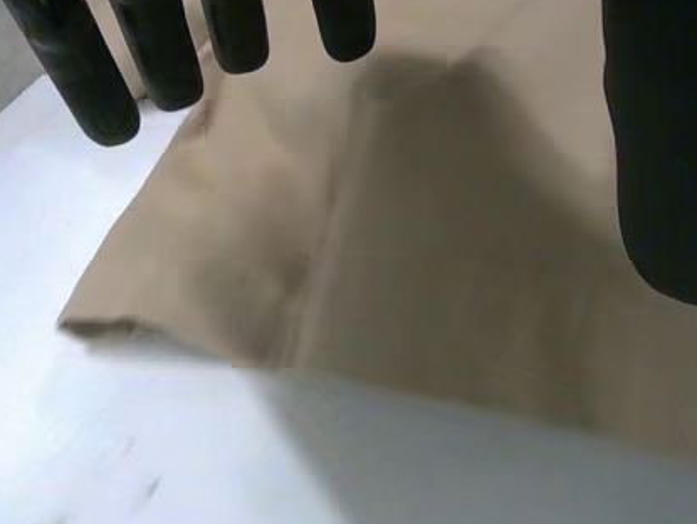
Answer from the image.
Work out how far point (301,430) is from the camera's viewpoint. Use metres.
Approx. 0.190 m.

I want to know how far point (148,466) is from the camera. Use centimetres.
Approx. 20.9 cm.

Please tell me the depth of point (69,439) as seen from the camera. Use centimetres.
Approx. 24.0 cm.

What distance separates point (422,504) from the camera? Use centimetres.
Approx. 16.1 cm.

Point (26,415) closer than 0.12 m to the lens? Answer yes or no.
No.

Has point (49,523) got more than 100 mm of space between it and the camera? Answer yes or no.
Yes.

